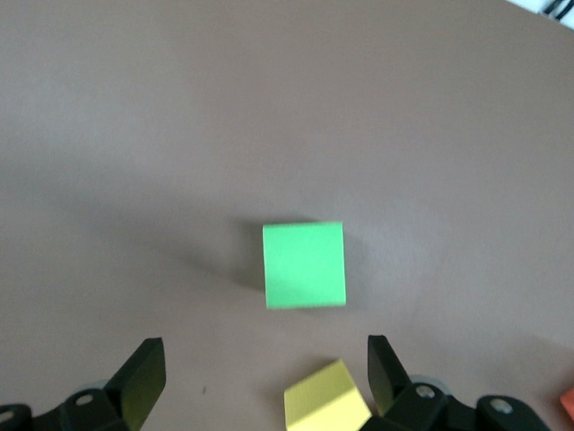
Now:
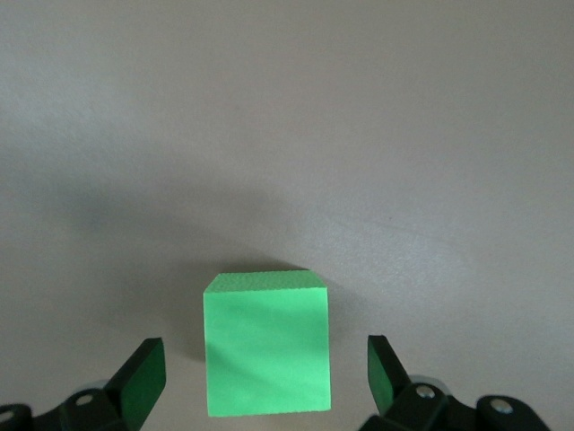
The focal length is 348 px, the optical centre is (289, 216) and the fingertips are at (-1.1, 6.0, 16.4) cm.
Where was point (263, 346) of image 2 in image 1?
[301, 262]
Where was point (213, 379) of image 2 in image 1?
[269, 284]
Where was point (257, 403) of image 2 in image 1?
[298, 299]
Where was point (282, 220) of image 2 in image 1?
[308, 189]
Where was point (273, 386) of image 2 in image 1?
[307, 288]
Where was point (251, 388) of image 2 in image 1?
[294, 289]
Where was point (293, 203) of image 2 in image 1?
[316, 176]
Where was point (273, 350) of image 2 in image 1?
[308, 265]
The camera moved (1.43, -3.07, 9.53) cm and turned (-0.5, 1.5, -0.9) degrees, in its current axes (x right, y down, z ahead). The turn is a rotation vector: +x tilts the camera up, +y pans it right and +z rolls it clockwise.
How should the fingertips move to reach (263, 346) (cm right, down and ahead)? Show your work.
Same point in image 1: (301, 262)
Lens distortion: small
Without the rotation = (301, 262) rotated by (0.5, -1.5, 0.9) degrees = (291, 259)
Disparity in y = 259 - 346 = -87 px
Pixels from centre = 259 - 216 = 43 px
Depth = (focal length · move down - pixels from centre · move ahead) / disparity = (348 · (-3.07) - 43 · 9.53) / (-87) = (-1068.36 - 409.79) / (-87) = -1478.15 / (-87) = 17.0 cm
Right of the camera = (x - centre x) · depth / focal length = (263 - 289) · 17.0 / 348 = -1.3 cm
Down from the camera = (y - centre y) · depth / focal length = (346 - 216) · 17.0 / 348 = 6.4 cm
From the fingertips = (right, down, depth) - fingertips = (-1.3, 6.4, 17.0) - (-1.1, 6.0, 16.4) = (-0.2, 0.4, 0.6) cm
Between the fingers? maybe
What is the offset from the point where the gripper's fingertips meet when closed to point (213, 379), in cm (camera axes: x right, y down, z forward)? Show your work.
Same point in image 1: (269, 284)
Lens distortion: small
Without the rotation = (269, 284) rotated by (0.5, -1.5, 0.9) degrees = (259, 281)
Disparity in y = 281 - 379 = -98 px
Pixels from centre = 281 - 216 = 65 px
Depth = (focal length · move down - pixels from centre · move ahead) / disparity = (348 · (-3.07) - 65 · 9.53) / (-98) = (-1068.36 - 619.45) / (-98) = -1687.81 / (-98) = 17.2 cm
Right of the camera = (x - centre x) · depth / focal length = (213 - 289) · 17.2 / 348 = -3.8 cm
Down from the camera = (y - centre y) · depth / focal length = (379 - 216) · 17.2 / 348 = 8.1 cm
From the fingertips = (right, down, depth) - fingertips = (-3.8, 8.1, 17.2) - (-1.1, 6.0, 16.4) = (-2.7, 2.1, 0.8) cm
Between the fingers? no
